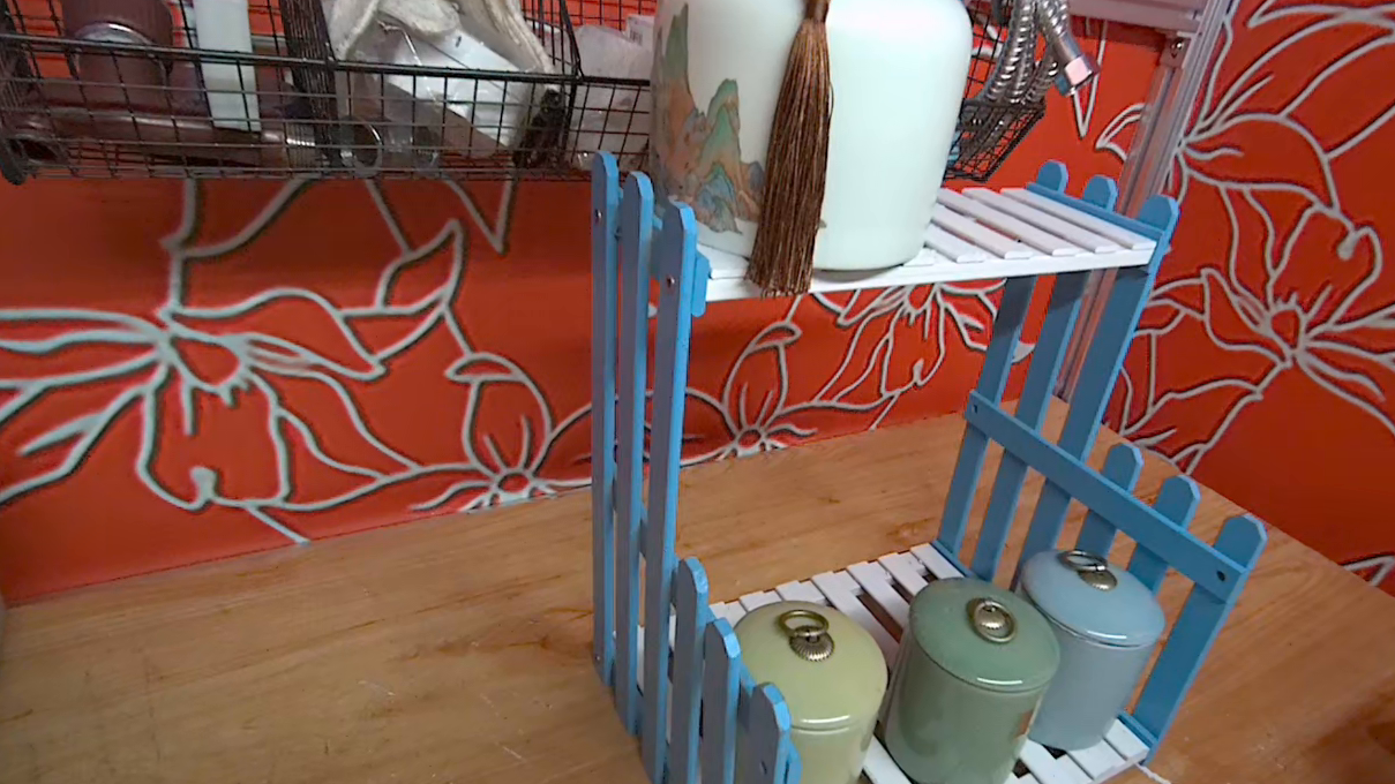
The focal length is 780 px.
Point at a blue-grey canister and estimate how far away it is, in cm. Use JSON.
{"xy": [1099, 607], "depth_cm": 43.1}
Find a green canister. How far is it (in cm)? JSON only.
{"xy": [976, 669], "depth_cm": 38.9}
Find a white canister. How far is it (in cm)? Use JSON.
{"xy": [729, 1], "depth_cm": 26.6}
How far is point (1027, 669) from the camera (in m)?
0.390
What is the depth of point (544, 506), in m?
0.626
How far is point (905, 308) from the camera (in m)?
0.798
